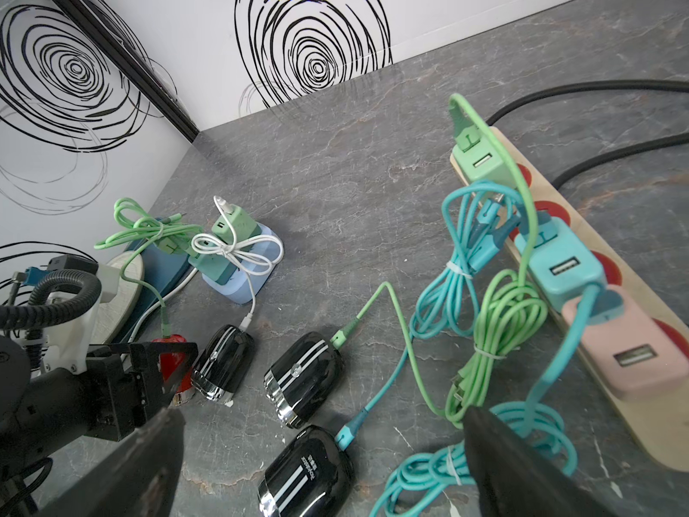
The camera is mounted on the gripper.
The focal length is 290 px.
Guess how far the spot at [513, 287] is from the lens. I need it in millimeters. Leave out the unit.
185

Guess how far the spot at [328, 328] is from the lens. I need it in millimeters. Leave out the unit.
292

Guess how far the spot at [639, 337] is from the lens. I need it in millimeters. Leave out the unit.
130

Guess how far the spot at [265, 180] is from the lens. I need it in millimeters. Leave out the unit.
480

